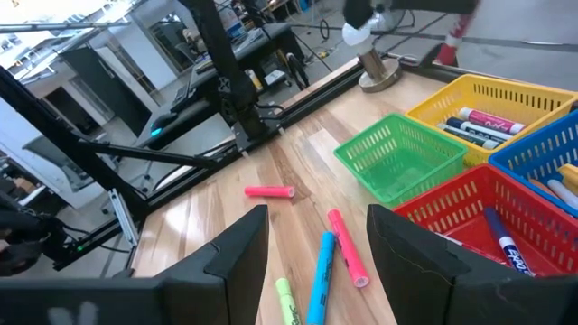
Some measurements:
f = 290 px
Which way, left or right in the camera's view, would the pink marker at (354, 264) move if kicked on the side turned toward the magenta marker at (500, 125)?
left

To pan the camera from the pink marker at (354, 264) toward the magenta marker at (500, 125), which way should it not turn, left or right?
left

